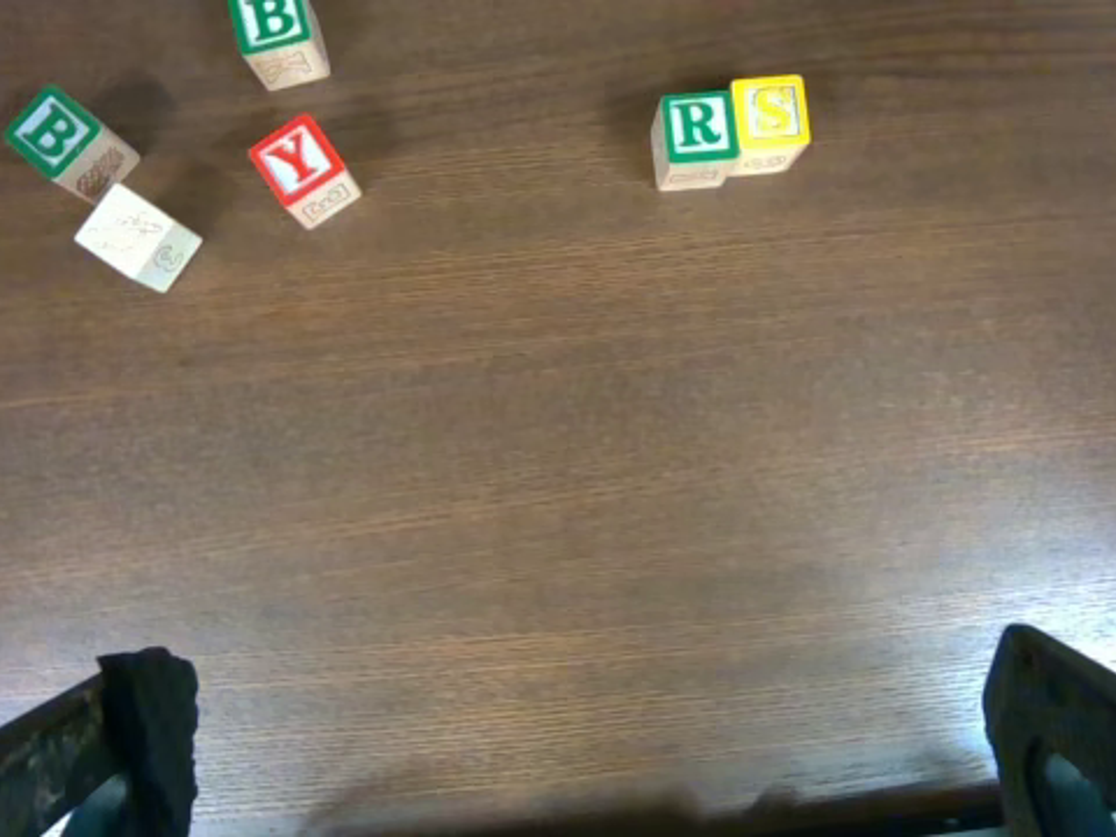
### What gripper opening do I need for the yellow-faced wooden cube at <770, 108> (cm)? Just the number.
3.0

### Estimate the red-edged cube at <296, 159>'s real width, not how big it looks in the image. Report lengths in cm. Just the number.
2.9

